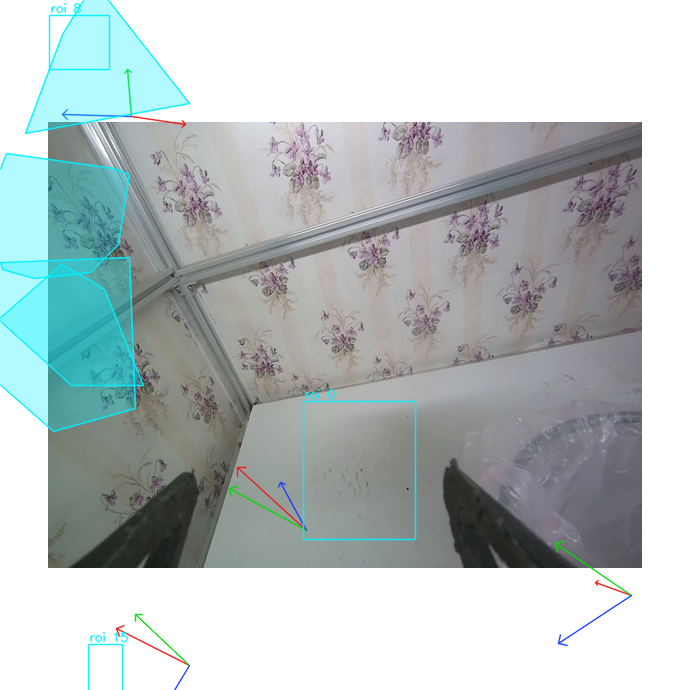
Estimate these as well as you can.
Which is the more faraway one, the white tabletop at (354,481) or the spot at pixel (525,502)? the white tabletop at (354,481)
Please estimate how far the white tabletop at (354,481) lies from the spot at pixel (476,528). 43.9cm
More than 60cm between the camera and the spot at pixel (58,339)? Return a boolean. false
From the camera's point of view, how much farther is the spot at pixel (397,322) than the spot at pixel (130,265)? 22.2cm
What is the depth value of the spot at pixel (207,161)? 43.4cm
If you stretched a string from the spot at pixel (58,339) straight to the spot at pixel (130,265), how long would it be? 19.5cm
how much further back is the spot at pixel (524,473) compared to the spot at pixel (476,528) 9.6cm
